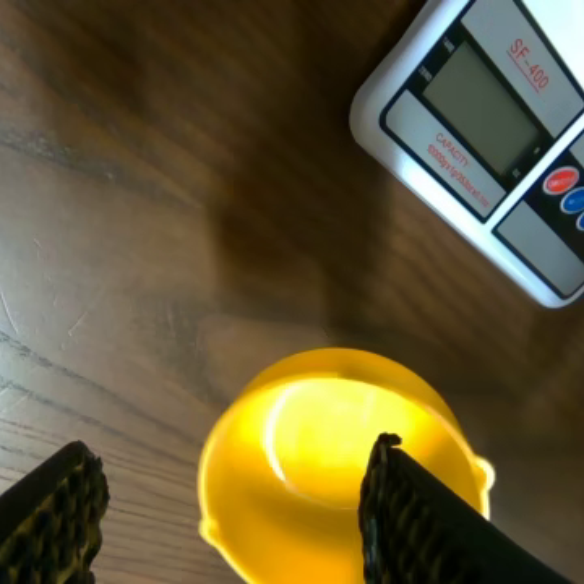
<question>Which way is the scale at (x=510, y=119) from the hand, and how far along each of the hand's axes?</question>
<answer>Move the gripper 95 mm right, 46 mm up and 120 mm forward.</answer>
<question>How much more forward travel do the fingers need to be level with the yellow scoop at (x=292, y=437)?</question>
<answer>Around 40 mm forward.</answer>
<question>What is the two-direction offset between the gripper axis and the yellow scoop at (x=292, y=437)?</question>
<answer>Aligning the claw with the yellow scoop at (x=292, y=437) in the gripper's own frame takes 16 mm right and 26 mm down.</answer>
